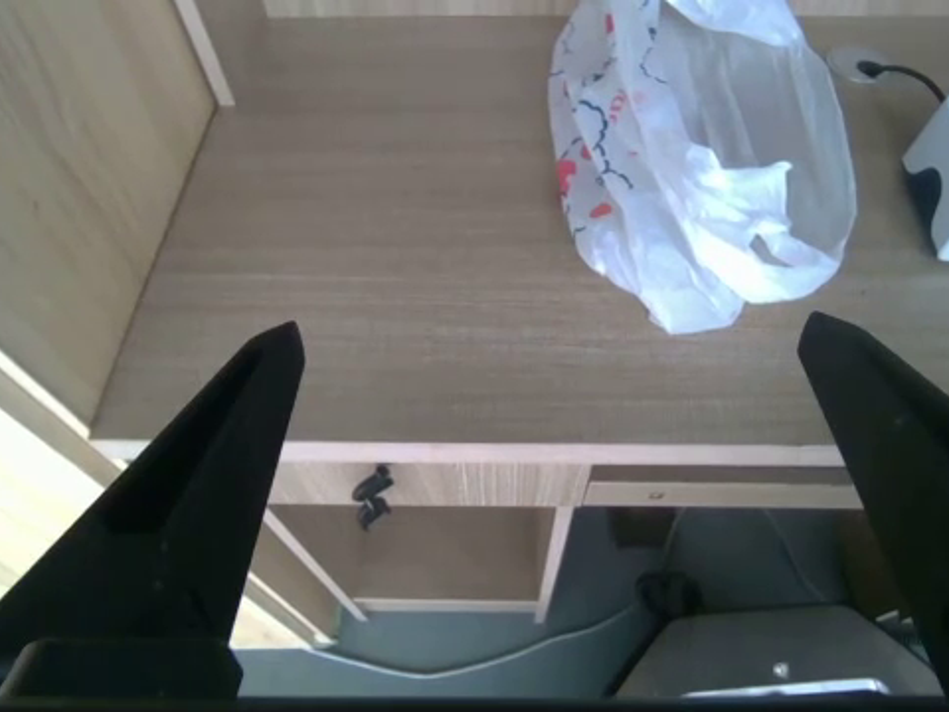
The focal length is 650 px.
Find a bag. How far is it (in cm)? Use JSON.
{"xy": [696, 218], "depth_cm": 34.9}
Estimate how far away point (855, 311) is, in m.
0.45
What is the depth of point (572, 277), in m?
0.46
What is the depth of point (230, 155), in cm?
52.2
